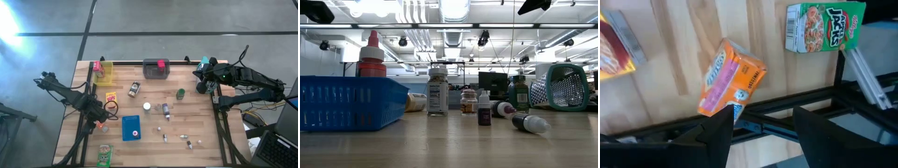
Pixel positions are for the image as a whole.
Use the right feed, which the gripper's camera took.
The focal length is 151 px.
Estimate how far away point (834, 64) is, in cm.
32.0
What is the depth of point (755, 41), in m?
0.257
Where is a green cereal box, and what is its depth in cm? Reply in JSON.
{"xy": [823, 25], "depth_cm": 23.1}
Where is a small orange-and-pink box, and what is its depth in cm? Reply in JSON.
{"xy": [731, 76], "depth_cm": 13.6}
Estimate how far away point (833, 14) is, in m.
0.231
